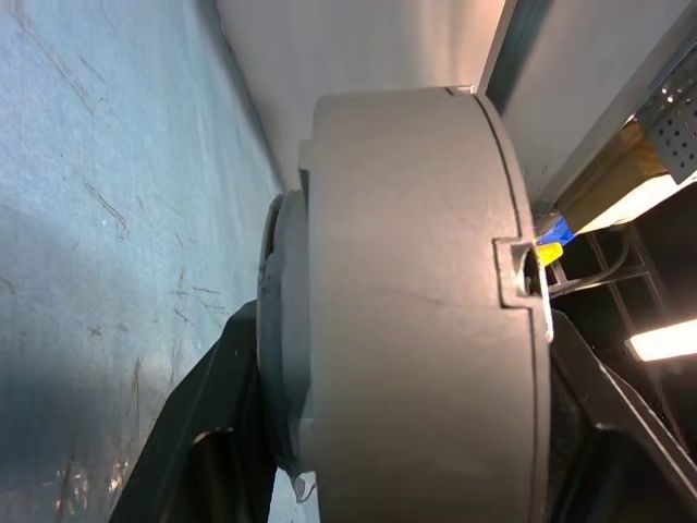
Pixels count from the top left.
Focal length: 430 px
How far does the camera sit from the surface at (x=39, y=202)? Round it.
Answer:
roughly 5 inches
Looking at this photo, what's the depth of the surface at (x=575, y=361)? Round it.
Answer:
roughly 3 inches
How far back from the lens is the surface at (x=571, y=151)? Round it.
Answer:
roughly 28 inches
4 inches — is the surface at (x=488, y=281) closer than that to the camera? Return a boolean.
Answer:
true
